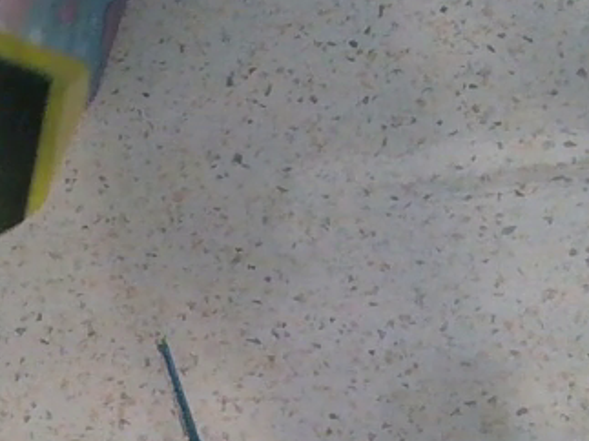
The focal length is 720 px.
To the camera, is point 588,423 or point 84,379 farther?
point 84,379

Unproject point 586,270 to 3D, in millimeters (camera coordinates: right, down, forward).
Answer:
(92, 16, 237)

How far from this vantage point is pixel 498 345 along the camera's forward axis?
0.237 m

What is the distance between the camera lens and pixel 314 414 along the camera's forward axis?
244mm

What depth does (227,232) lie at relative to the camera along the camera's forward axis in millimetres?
265

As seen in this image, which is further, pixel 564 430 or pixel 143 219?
pixel 143 219

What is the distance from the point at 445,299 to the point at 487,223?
0.096 ft

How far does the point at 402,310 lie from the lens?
0.807ft

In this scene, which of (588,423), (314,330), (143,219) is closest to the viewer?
(588,423)

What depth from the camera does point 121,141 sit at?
0.283 metres

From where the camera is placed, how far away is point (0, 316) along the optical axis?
0.278m

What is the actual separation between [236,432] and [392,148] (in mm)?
115

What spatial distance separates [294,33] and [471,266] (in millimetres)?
109

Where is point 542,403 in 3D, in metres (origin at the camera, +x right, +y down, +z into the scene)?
(0.078, 0.058, 0.231)

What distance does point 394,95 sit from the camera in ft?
0.863

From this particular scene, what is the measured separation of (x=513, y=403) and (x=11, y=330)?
189 mm

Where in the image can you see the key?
[192,429]

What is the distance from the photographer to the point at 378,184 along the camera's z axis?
25.7 cm
